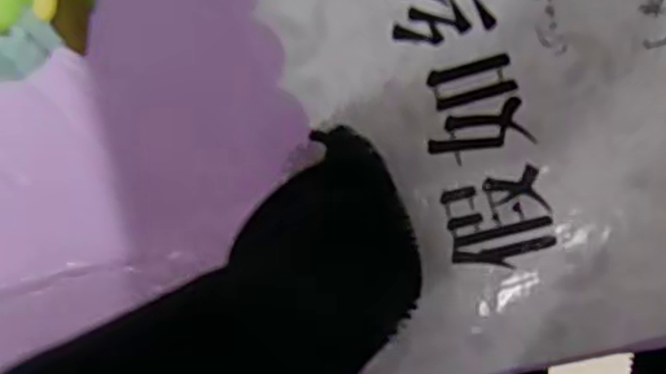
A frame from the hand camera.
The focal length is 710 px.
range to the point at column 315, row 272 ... 3.2 inches
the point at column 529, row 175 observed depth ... 3.7 inches
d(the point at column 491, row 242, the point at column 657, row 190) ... 0.9 inches
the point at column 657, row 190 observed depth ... 3.5 inches
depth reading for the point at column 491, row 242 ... 3.8 inches
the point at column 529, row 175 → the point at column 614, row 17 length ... 0.9 inches
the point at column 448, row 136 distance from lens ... 3.9 inches
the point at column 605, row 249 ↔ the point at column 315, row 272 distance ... 1.6 inches
